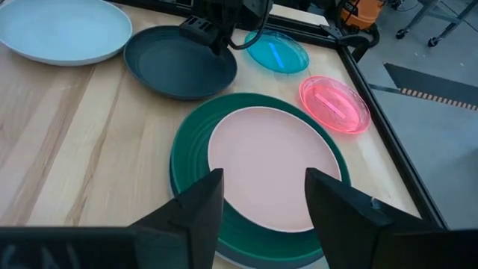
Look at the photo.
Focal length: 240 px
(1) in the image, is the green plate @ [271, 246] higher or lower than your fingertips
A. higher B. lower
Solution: B
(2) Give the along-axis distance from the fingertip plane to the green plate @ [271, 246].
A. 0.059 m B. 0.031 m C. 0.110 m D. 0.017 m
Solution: C
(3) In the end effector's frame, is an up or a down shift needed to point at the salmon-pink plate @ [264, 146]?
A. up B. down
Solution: B
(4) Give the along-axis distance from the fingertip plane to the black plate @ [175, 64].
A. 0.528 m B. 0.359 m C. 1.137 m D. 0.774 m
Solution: B
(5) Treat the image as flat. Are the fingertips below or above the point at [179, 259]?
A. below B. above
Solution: B
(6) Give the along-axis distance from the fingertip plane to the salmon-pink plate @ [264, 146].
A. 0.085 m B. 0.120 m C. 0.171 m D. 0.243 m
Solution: D
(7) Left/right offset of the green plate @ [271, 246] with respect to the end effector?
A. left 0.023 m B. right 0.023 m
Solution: B
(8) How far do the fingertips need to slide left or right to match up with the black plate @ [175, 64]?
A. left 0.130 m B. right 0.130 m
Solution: A
